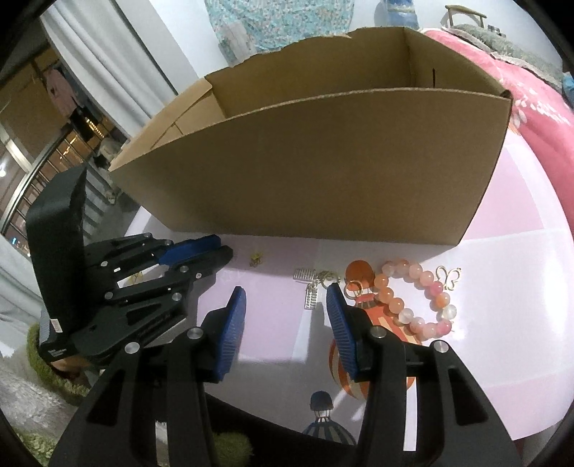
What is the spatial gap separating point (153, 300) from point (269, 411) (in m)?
0.105

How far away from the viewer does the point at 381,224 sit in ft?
0.424

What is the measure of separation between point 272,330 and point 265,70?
30.6 cm

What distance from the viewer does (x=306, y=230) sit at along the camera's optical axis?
0.162 meters

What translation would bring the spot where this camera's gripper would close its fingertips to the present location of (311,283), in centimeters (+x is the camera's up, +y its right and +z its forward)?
(0.4, 1.8, 2.4)

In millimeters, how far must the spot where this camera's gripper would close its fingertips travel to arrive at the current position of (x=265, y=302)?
34

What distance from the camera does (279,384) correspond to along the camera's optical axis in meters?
0.123

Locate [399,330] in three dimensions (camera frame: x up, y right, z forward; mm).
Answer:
(-56, 70, 113)

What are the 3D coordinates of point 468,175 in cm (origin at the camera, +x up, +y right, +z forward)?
(2.9, 8.4, 7.2)

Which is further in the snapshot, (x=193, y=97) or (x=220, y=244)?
(x=193, y=97)

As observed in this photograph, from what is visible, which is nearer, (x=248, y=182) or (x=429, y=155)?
(x=429, y=155)

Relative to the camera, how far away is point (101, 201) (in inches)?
71.18

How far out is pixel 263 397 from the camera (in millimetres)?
121

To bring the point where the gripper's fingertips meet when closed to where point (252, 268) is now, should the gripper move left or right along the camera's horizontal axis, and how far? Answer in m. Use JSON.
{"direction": "left", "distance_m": 0.027}

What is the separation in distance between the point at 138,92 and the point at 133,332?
1.535m

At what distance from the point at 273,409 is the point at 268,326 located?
61 millimetres

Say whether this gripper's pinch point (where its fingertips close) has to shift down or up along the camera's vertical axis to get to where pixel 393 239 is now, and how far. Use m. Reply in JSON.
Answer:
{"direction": "up", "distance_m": 0.035}

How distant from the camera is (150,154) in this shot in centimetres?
11.8

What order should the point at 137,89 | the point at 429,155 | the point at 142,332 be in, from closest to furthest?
the point at 429,155, the point at 142,332, the point at 137,89

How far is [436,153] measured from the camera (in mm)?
71

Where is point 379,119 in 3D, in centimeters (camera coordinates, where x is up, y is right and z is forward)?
(4.3, 3.5, 6.8)

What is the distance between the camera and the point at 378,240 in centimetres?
14.7

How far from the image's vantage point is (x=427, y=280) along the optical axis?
0.384 feet

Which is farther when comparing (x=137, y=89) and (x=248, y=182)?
(x=137, y=89)

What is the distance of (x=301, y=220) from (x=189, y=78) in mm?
1818

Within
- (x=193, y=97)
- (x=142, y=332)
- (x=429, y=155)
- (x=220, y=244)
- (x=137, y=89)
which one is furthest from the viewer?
(x=137, y=89)

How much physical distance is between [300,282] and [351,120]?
115 mm
